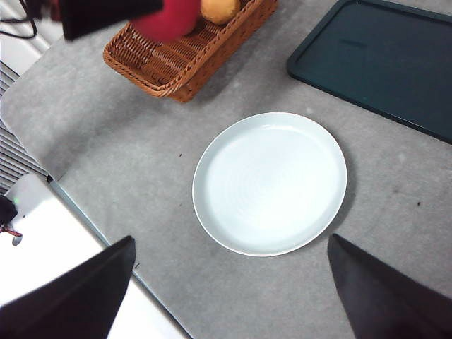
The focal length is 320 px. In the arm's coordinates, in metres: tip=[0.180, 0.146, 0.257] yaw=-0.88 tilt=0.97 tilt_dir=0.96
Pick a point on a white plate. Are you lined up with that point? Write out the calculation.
White plate: at (219, 212)
Where the gripper would land if it went straight down: (317, 318)
Offset right in the picture ≈ -0.100 m
Offset up in the picture ≈ 0.119 m
Picture right, in the arm's axes = (cos(yaw), sin(yaw)) = (cos(-0.88), sin(-0.88)) = (0.637, -0.771)
Picture up, in the arm's axes = (-sin(yaw), cos(yaw)) = (0.771, 0.637)
Move = offset right * picture right + offset up * picture up = -0.100 * (0.637, -0.771) + 0.119 * (0.771, 0.637) = (0.028, 0.153) m
Goal = tip + move = (0.180, 0.146) + (0.028, 0.153) = (0.208, 0.299) m
Length of the move = sqrt(0.028^2 + 0.153^2) = 0.156 m
Lined up (within 0.02 m)? 0.156 >= 0.02, so no
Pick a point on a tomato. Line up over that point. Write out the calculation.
Tomato: at (170, 17)
Where the gripper would land if it went straight down: (317, 318)
Offset right in the picture ≈ -0.068 m
Offset up in the picture ≈ 0.210 m
Picture right, in the arm's axes = (cos(yaw), sin(yaw)) = (cos(-0.88), sin(-0.88)) = (0.637, -0.771)
Picture up, in the arm's axes = (-sin(yaw), cos(yaw)) = (0.771, 0.637)
Move = offset right * picture right + offset up * picture up = -0.068 * (0.637, -0.771) + 0.210 * (0.771, 0.637) = (0.119, 0.186) m
Goal = tip + move = (0.180, 0.146) + (0.119, 0.186) = (0.299, 0.332) m
Length of the move = sqrt(0.119^2 + 0.186^2) = 0.221 m
Lined up already (within 0.02 m)? 0.221 >= 0.02, so no
